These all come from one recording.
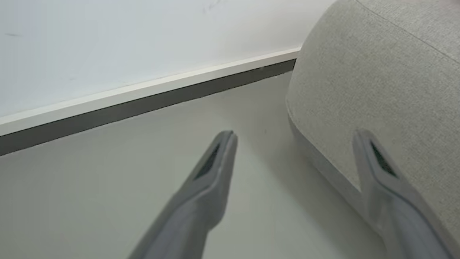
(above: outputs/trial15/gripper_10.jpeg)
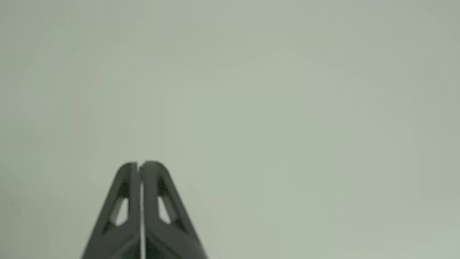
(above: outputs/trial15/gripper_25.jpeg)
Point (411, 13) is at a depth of 29.0 inches.
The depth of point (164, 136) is 29.7 inches.
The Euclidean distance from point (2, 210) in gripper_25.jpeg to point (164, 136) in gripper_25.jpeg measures 15.8 inches.
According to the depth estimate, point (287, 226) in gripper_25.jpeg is 35.8 inches from the camera.
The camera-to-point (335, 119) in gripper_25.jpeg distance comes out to 31.7 inches.
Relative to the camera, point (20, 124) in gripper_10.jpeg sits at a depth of 19.6 inches.
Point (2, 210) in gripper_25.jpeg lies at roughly 29.9 inches from the camera.
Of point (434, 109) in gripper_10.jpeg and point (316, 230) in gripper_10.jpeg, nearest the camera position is point (434, 109) in gripper_10.jpeg.
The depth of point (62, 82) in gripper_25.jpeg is 26.2 inches.
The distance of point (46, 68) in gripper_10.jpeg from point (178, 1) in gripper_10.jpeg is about 8.7 inches.
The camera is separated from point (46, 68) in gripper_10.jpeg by 18.5 inches.
